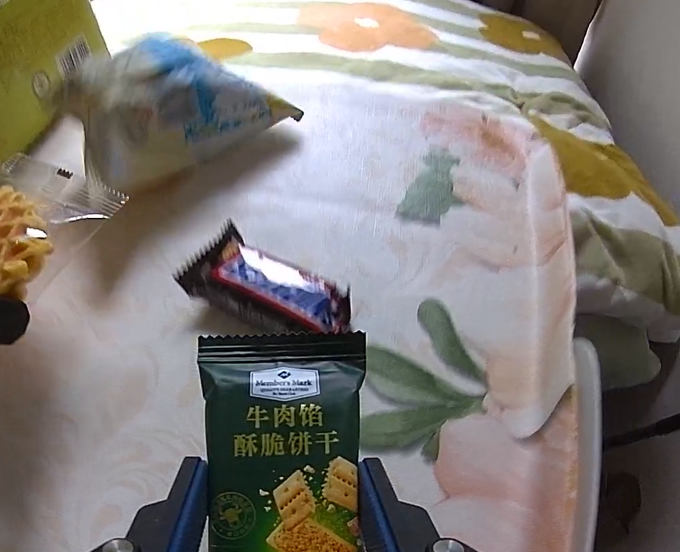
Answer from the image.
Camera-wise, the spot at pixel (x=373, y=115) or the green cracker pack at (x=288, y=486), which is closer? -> The green cracker pack at (x=288, y=486)
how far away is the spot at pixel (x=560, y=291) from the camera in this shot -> 17.8 centimetres
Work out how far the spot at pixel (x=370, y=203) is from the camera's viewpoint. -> 22.5 centimetres
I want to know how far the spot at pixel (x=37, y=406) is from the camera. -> 14.7 centimetres
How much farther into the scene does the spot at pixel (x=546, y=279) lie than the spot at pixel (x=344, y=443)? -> 8.6 centimetres
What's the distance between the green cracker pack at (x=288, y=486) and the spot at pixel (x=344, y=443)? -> 2.0 centimetres
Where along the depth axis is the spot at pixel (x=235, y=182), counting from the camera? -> 22.8 centimetres
